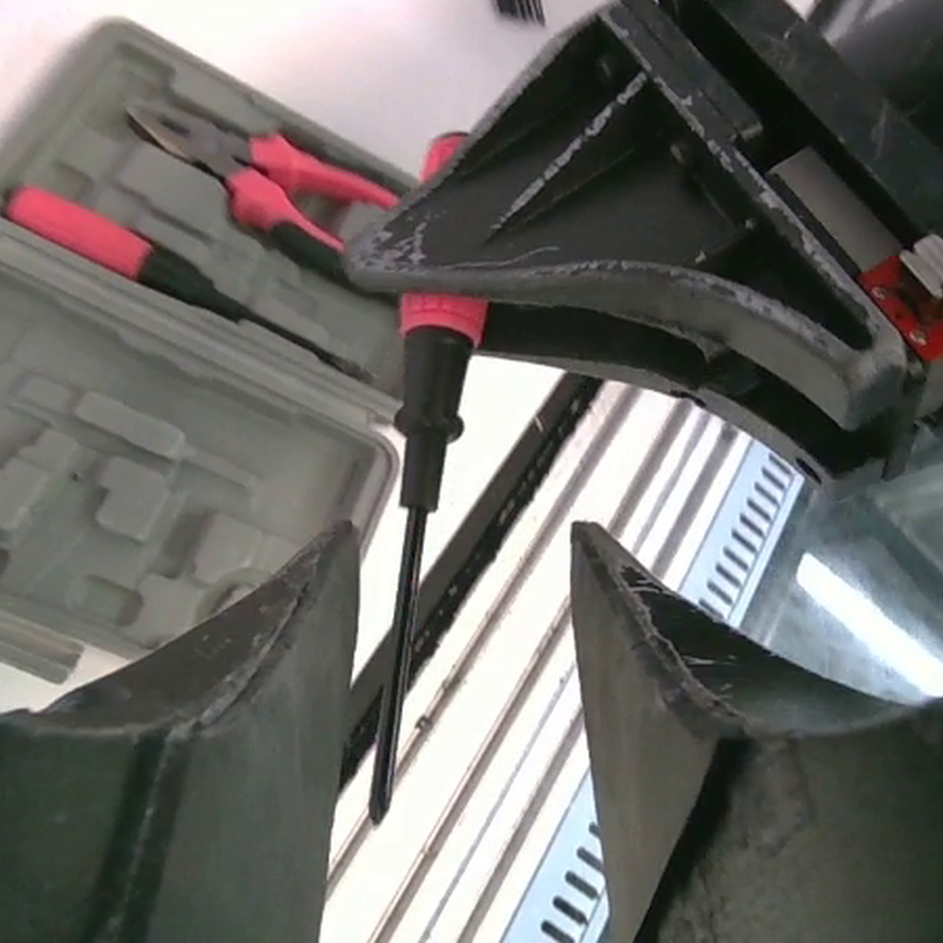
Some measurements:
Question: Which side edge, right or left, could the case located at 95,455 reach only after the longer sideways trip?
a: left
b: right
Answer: b

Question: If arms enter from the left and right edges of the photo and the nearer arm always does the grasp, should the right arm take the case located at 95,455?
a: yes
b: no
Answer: b

